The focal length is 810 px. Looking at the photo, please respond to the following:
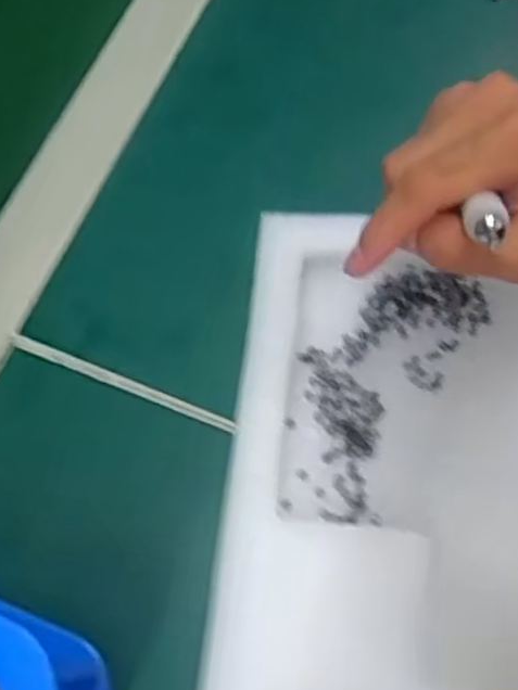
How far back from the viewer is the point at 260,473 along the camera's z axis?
0.370 metres

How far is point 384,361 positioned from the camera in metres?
0.377

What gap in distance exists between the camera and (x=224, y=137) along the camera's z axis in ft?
1.457

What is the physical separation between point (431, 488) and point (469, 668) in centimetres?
7.2

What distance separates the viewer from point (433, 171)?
0.277m

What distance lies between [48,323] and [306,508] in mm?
162

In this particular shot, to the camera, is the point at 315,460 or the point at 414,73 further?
the point at 414,73

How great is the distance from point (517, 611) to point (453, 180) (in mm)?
181

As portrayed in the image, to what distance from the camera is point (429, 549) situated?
34.6cm

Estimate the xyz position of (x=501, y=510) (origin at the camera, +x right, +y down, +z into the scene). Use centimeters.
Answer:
(10.6, 7.2, 35.2)

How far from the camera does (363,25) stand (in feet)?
1.489

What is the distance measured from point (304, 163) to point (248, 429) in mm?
156

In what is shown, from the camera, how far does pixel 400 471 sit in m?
0.363

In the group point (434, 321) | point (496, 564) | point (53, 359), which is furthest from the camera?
point (53, 359)

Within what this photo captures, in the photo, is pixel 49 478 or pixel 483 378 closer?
pixel 483 378

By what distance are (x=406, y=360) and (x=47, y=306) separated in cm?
18.5

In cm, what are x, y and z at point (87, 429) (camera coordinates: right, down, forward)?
(-8.1, 3.9, 40.8)

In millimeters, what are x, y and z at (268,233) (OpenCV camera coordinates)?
(5, -54, 392)

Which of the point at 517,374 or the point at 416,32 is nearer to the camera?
the point at 517,374

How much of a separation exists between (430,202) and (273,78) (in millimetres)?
208

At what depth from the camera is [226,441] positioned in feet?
1.307

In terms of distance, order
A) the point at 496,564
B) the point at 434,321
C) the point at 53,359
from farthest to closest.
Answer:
the point at 53,359
the point at 434,321
the point at 496,564

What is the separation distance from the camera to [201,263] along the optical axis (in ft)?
1.413
